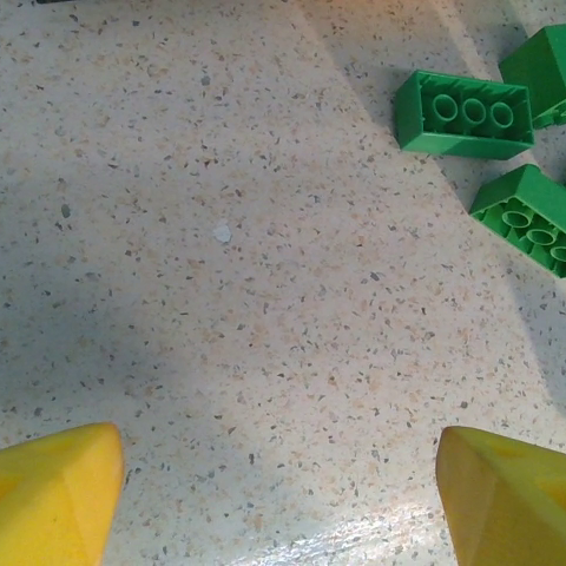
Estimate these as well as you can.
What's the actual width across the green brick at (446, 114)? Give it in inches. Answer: approx. 1.4 in
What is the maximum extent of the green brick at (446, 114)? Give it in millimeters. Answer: approx. 67 mm
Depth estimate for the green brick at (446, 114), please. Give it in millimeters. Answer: approx. 217 mm
